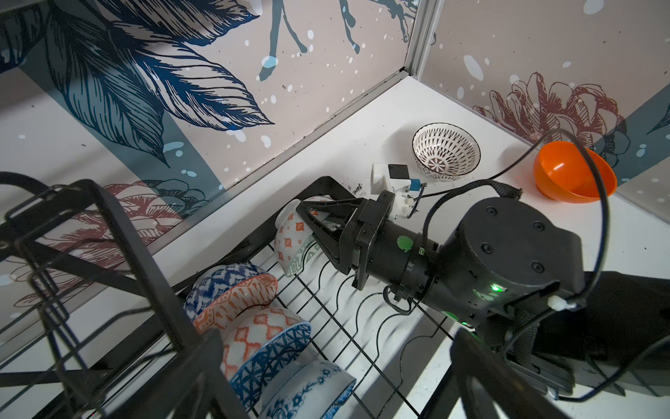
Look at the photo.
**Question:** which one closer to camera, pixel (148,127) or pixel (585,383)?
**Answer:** pixel (585,383)

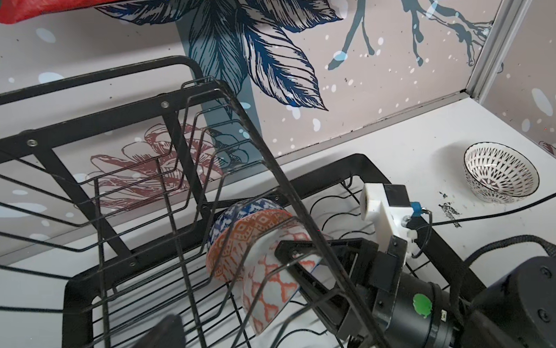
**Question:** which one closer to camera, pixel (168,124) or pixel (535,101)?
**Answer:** pixel (168,124)

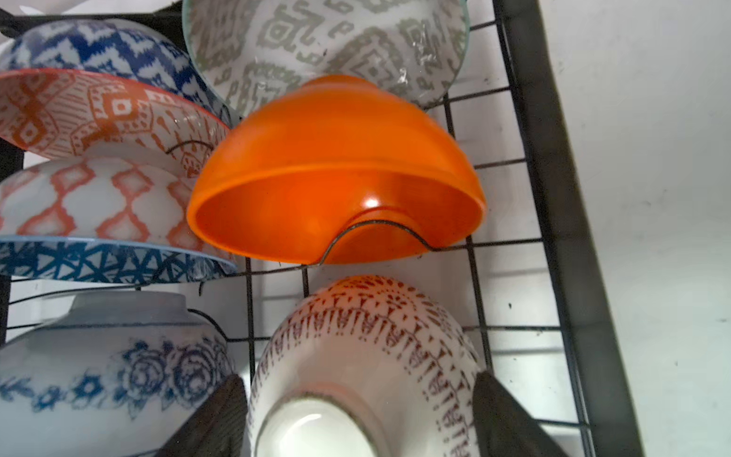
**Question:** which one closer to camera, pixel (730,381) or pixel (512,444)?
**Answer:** pixel (512,444)

